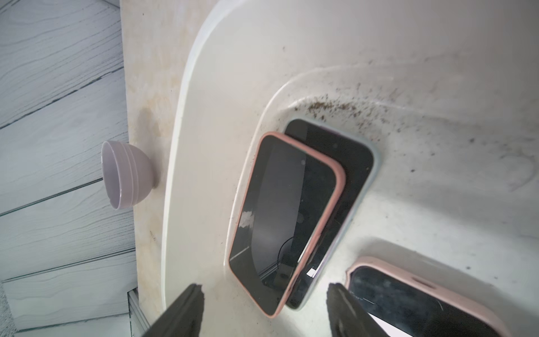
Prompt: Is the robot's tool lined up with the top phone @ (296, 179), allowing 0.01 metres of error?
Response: no

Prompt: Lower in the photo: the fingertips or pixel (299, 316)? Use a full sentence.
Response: In the photo, pixel (299, 316) appears lower than the fingertips.

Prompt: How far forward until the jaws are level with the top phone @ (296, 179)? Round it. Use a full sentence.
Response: Looking down the gripper's axis, the fingertips are behind the top phone @ (296, 179) by 0.07 metres.

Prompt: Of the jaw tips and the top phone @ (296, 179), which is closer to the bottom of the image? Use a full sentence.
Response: The jaw tips are closer to the bottom edge than the top phone @ (296, 179).

